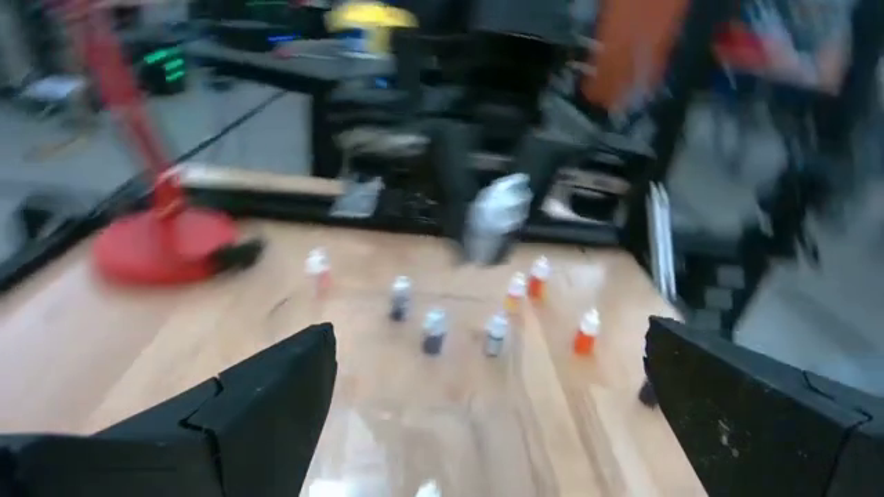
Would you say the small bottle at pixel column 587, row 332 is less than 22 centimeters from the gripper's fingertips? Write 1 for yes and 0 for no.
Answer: 0
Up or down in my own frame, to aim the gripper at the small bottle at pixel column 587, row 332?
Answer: down
